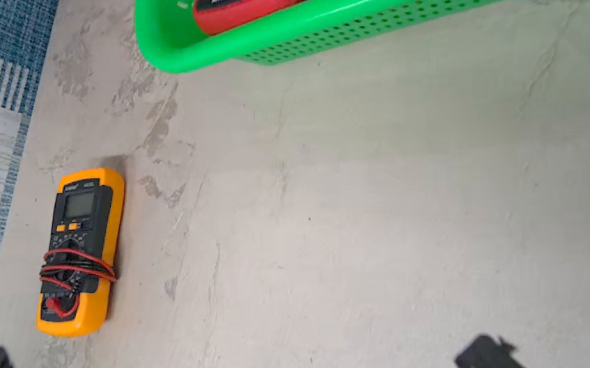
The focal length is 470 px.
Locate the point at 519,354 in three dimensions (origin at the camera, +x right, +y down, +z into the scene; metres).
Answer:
(0.103, 0.072, 0.248)

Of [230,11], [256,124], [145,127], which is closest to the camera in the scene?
[230,11]

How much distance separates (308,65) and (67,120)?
377 millimetres

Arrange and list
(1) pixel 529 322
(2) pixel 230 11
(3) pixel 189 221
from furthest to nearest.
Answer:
(3) pixel 189 221 > (2) pixel 230 11 > (1) pixel 529 322

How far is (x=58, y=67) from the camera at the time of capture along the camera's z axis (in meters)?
0.62

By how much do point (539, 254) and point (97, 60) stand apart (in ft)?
1.67

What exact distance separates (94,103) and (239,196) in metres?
0.28

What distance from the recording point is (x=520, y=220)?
0.26 meters

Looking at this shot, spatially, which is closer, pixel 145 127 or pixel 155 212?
pixel 155 212

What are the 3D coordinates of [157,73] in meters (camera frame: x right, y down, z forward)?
(-0.145, -0.109, 0.469)

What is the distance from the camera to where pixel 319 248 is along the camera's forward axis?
0.32 m

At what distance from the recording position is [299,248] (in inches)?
12.98

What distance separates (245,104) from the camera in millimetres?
385

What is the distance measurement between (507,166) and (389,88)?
0.08m

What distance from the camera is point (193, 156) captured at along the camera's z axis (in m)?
0.41

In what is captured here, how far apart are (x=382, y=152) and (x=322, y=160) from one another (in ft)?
0.14

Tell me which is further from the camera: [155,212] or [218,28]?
[155,212]

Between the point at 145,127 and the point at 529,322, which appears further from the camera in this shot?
the point at 145,127

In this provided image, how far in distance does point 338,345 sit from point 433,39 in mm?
184

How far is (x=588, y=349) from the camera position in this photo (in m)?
0.23

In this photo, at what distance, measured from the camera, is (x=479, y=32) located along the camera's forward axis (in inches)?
10.98

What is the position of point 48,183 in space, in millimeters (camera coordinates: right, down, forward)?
(-317, -2, 575)

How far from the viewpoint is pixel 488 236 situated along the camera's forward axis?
0.861ft
